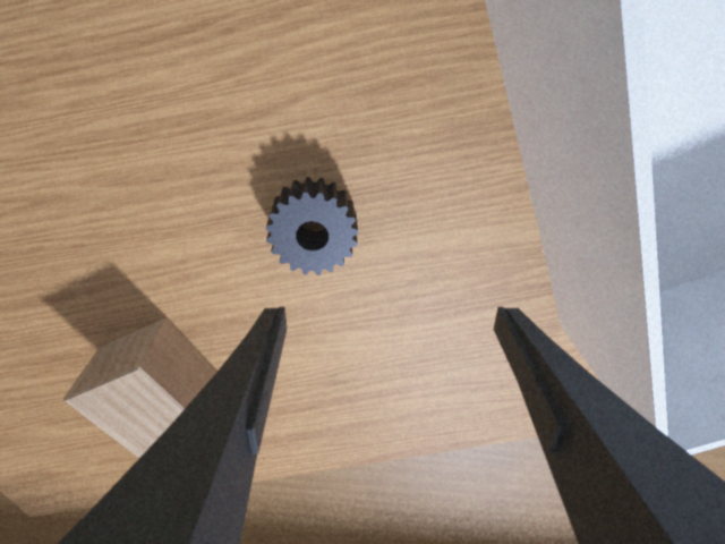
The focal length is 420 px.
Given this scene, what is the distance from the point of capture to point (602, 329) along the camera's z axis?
0.559 feet

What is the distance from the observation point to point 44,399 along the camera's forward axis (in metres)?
0.246

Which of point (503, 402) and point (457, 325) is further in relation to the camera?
point (503, 402)

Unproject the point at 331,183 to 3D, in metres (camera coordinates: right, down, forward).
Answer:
(-0.014, -0.040, 0.186)

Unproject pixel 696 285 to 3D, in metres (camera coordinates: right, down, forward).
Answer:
(0.177, 0.007, 0.220)

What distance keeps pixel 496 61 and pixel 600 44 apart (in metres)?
0.077

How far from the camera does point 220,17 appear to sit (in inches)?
5.93

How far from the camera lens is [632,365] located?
0.153 meters

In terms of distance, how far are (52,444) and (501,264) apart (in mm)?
300

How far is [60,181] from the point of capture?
179mm

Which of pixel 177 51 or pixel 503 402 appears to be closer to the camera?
pixel 177 51

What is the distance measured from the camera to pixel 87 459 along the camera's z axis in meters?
0.278

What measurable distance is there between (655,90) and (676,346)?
117 mm

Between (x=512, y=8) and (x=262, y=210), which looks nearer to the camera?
(x=512, y=8)

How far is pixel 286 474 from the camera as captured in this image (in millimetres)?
299

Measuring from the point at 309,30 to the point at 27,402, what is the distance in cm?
26.3

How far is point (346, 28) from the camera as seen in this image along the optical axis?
155 millimetres

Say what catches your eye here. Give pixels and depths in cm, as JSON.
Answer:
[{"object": "gear", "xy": [308, 241], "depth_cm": 18.8}, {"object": "block", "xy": [139, 384], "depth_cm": 19.3}]
